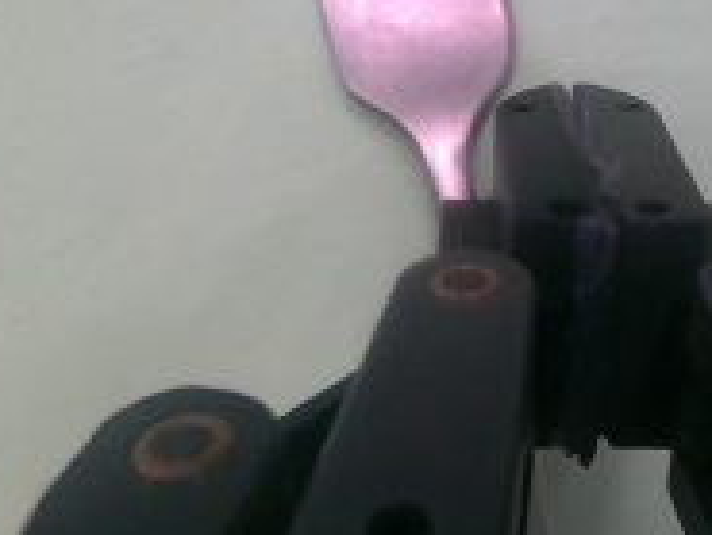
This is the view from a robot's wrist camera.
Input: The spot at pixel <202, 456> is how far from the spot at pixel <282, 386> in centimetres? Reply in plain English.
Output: It's about 4.6 centimeters.
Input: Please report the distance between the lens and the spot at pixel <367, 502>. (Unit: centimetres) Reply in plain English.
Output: It's about 5.7 centimeters away.
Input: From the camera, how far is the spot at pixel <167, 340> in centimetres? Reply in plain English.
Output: Roughly 11.2 centimeters from the viewpoint.
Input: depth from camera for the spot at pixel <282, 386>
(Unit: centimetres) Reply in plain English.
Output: About 11.1 centimeters.
